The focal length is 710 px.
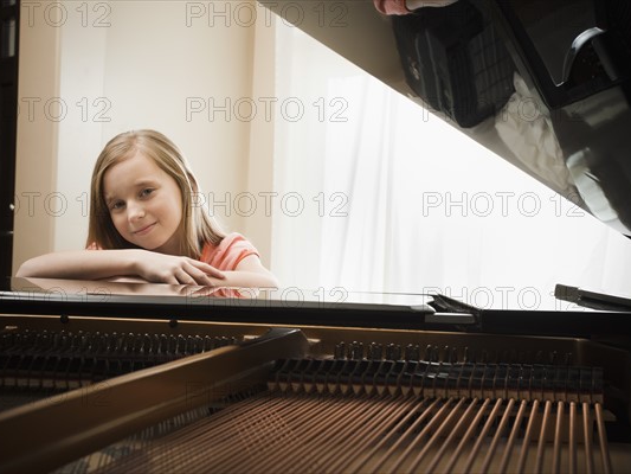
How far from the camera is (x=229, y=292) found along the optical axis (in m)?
1.82

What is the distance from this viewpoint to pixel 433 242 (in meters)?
3.83

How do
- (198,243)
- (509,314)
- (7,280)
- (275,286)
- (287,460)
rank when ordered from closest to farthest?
(287,460) → (509,314) → (7,280) → (275,286) → (198,243)

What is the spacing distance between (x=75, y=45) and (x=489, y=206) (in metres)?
2.30

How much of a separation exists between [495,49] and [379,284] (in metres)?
2.84

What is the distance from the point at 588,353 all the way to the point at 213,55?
338cm

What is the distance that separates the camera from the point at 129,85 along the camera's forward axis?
4.01m

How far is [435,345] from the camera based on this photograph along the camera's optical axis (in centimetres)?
136

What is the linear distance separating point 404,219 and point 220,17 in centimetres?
166

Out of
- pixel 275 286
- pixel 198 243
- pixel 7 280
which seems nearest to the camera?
pixel 7 280

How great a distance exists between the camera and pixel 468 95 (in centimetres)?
143

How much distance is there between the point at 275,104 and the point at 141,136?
88 cm

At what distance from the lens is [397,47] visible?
1.42m

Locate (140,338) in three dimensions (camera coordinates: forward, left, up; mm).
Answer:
(1421, 355, -205)

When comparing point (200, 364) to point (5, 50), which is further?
point (5, 50)

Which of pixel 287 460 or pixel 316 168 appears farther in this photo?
pixel 316 168

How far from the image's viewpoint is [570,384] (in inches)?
42.6

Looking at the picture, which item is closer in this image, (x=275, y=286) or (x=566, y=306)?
(x=566, y=306)

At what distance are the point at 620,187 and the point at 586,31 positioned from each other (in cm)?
45

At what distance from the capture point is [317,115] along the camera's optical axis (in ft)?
13.6

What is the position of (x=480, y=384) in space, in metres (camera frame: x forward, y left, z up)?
(1.10, -0.26, -0.23)

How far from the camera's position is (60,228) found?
3643 millimetres

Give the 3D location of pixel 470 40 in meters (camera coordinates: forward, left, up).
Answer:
(1.24, -0.27, 0.34)
